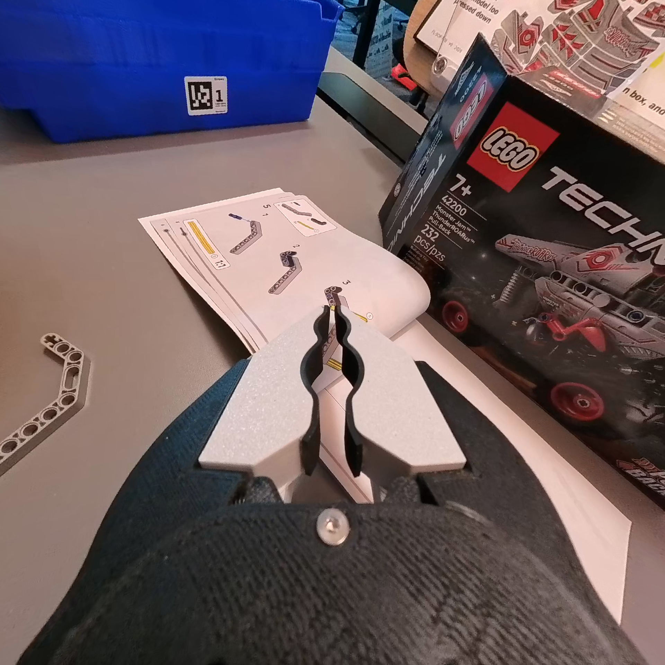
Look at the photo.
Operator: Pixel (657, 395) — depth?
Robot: 159 mm.
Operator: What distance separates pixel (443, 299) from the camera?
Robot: 216 mm.
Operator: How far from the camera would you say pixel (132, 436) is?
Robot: 136 mm.
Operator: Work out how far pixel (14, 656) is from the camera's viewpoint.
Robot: 95 mm.
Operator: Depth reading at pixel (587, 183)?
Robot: 131 mm.
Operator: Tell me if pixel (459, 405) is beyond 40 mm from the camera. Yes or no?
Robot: Yes.
